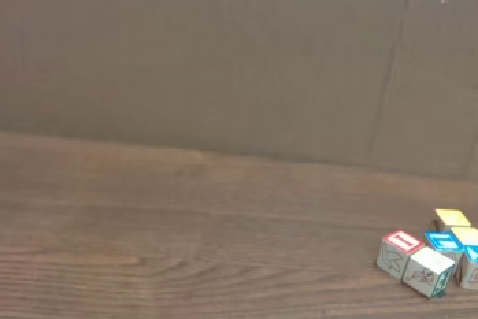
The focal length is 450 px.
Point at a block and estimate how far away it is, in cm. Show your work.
Location: (401, 245)
Edge pixels: (383, 270), (408, 234)
Size in pixels = sqrt((408 - 383)^2 + (270 - 234)^2) = 44 px
Actual size ≈ 4.1 cm
Depth = focal length * actual size / size in pixels = 450 * 4.1 / 44 = 41.9 cm
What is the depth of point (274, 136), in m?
0.60
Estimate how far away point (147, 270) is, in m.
0.38
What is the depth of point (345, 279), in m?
0.40
